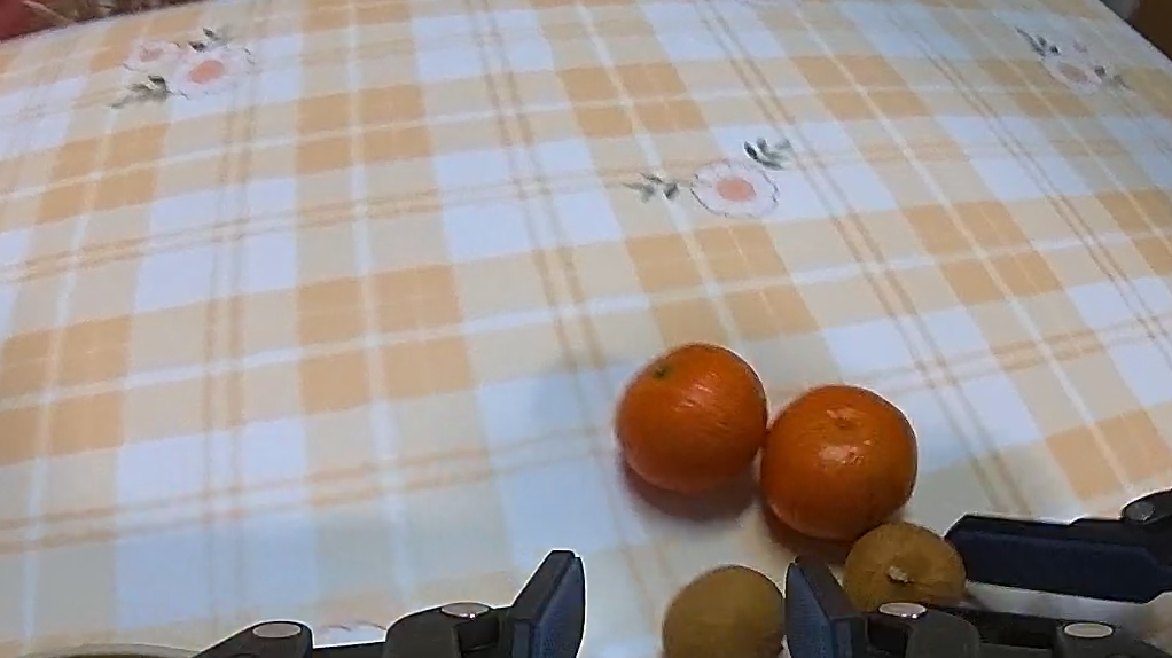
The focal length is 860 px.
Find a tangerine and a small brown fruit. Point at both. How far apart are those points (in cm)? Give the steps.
Tangerine: pixel (695, 414), depth ≈ 19.9 cm
Small brown fruit: pixel (720, 632), depth ≈ 17.8 cm
Offset in the image plane ≈ 4.6 cm
Depth offset = 19.9 - 17.8 = 2.1 cm
Total distance = √(offset in the image plane² + depth offset²) = √(4.6² + 2.1²) = 5.1 cm
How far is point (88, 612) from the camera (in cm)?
17.1
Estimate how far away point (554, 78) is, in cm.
32.9
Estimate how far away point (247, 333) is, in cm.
23.1
